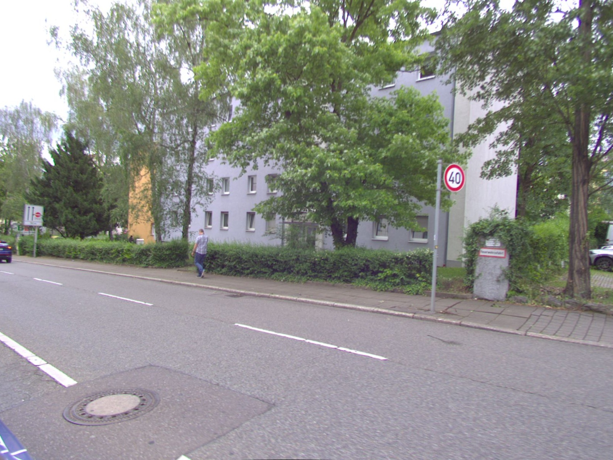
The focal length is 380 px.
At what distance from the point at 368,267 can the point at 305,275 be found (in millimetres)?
2328

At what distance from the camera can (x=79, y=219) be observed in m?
30.0

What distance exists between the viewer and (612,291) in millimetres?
10526

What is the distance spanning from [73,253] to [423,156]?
78.8ft

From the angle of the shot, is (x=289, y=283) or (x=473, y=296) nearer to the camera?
(x=473, y=296)

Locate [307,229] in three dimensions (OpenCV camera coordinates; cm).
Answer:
(6, -5, 2065)

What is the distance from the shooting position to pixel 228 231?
29813mm

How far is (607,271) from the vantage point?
63.7 ft

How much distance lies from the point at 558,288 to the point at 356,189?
6.80 meters

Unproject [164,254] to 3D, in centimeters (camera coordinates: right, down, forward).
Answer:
(-723, 122, 1917)

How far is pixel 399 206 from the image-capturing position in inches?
486

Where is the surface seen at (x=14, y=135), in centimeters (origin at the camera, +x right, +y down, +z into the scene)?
(-2952, -932, 3746)

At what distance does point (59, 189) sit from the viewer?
98.7ft

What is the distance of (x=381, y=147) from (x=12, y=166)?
40690mm

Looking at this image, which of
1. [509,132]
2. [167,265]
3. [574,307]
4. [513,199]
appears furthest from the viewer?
[513,199]

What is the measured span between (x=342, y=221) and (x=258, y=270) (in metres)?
3.56

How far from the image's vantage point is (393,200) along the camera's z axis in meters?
11.6

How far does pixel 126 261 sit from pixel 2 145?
94.6ft

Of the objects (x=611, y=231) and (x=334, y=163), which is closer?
(x=334, y=163)

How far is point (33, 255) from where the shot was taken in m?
30.9

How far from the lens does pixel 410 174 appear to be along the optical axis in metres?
13.0

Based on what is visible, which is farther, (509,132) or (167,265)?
(167,265)

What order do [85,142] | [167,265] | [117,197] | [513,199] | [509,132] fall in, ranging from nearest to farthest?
[509,132] → [167,265] → [117,197] → [513,199] → [85,142]
